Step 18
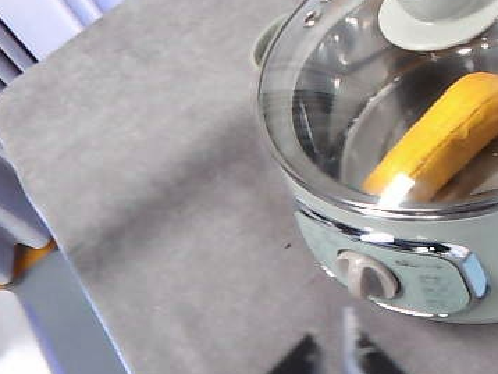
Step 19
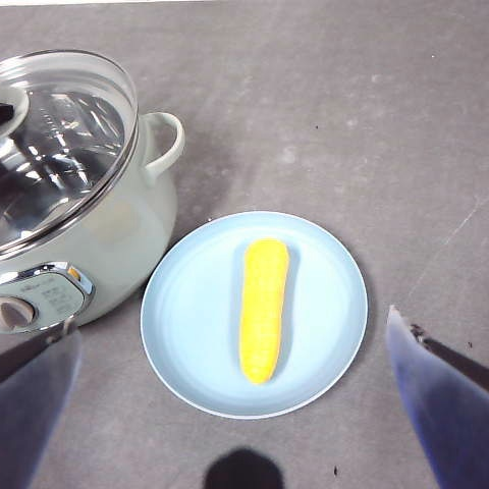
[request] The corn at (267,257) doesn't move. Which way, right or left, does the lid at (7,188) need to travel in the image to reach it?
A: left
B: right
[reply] B
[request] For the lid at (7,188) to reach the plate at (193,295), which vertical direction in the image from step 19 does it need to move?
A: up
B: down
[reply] B
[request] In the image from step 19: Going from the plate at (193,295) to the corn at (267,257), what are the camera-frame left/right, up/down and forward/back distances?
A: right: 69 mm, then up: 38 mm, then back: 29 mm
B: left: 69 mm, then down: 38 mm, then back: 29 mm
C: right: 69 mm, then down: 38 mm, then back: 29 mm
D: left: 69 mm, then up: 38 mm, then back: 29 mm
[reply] A
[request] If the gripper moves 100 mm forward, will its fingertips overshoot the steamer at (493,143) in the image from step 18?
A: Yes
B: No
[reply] B
